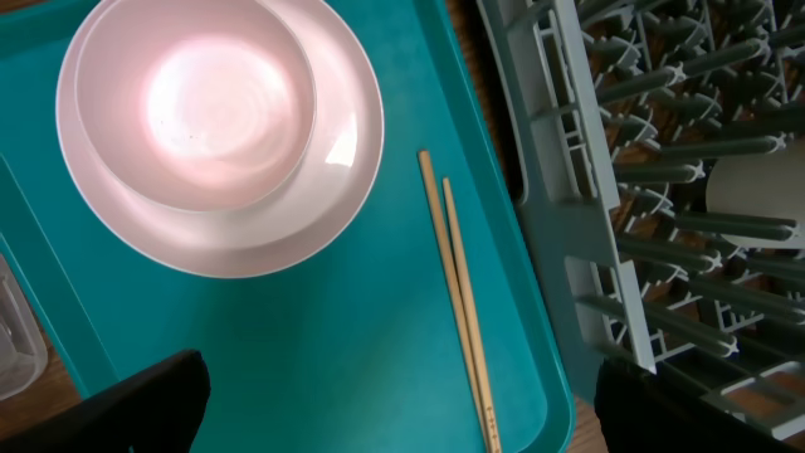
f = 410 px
> Considering the bowl at (196, 88) and the plate at (244, 243), which is closer to the gripper's fingertip position?
the plate
> quick one: does the bowl at (196, 88) move right or left to get to the teal tray at (325, 339)?
right
> Which vertical direction in the frame gets the teal tray at (325, 339) over to the bowl at (196, 88)?
up
